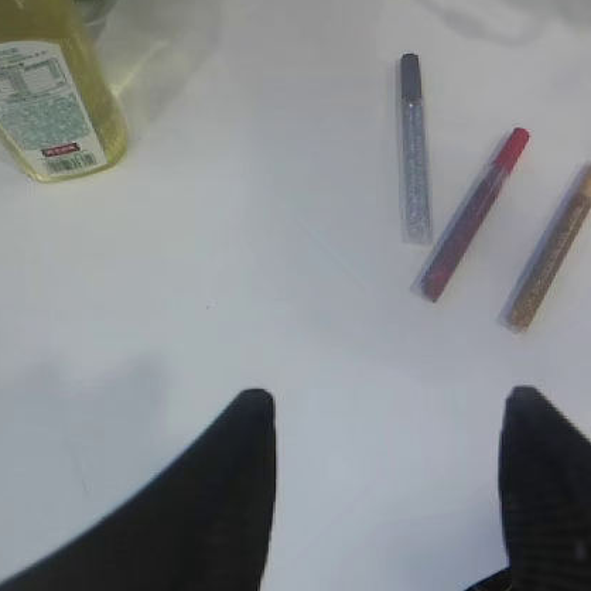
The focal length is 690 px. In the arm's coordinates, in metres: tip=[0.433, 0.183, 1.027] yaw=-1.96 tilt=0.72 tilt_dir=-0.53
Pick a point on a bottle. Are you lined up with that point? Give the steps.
Bottle: pixel (21, 64)
Spot straight below the gripper: (320, 481)
Gap right in the picture ≈ -0.141 m
Gap up in the picture ≈ 0.170 m
Picture right, in the arm's axes = (cos(yaw), sin(yaw)) = (cos(-1.96), sin(-1.96)) = (-0.379, -0.925)
Picture up, in the arm's axes = (-sin(yaw), cos(yaw)) = (0.925, -0.379)
Move = gap right * picture right + gap up * picture up = -0.141 * (-0.379, -0.925) + 0.170 * (0.925, -0.379) = (0.211, 0.066) m
Target = tip + move = (0.433, 0.183) + (0.211, 0.066) = (0.644, 0.249) m
Distance to move = sqrt(0.211^2 + 0.066^2) = 0.221 m
Lined up (within 0.02 m)? 0.221 >= 0.02, so no
